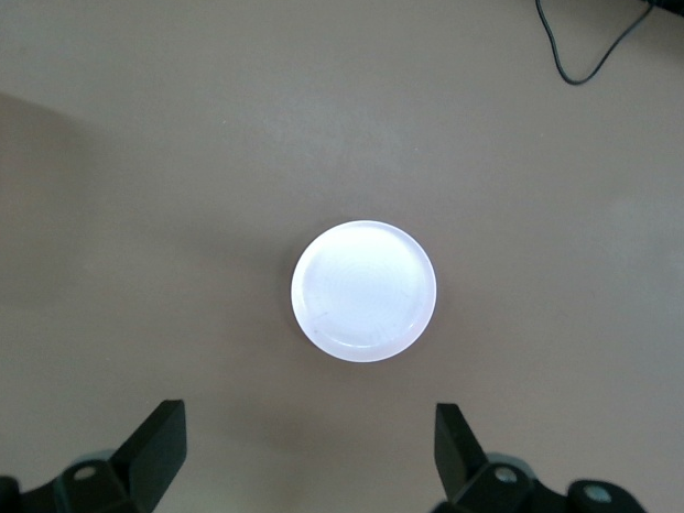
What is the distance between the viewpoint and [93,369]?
1.879 ft

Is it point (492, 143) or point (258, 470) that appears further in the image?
point (258, 470)

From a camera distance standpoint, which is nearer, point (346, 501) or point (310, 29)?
point (310, 29)

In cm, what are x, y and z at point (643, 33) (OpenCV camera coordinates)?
(37.3, -27.6, 52.3)

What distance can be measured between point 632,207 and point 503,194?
0.572 ft

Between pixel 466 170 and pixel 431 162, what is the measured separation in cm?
4.7

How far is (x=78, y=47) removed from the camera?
20.17 inches

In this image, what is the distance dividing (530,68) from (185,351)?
0.575 meters

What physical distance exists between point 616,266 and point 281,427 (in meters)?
0.506

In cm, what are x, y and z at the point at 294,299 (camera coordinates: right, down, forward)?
(-6.0, 5.6, 54.6)

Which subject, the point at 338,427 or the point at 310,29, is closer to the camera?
the point at 310,29

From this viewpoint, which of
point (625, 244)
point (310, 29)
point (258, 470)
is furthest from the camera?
point (258, 470)

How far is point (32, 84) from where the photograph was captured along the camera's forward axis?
517 mm

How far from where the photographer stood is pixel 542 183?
1.798 feet

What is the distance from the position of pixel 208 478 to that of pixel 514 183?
0.584 metres

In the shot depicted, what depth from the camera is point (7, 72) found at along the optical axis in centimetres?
51.5

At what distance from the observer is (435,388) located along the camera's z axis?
0.587 meters

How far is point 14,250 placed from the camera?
0.547 m

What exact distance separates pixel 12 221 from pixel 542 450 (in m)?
0.782

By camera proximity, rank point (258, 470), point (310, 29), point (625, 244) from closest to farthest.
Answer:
point (310, 29) → point (625, 244) → point (258, 470)

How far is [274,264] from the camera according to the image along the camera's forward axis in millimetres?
557

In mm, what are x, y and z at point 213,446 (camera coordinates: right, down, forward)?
(-180, 266, 593)

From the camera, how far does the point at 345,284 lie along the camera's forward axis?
55.7 cm
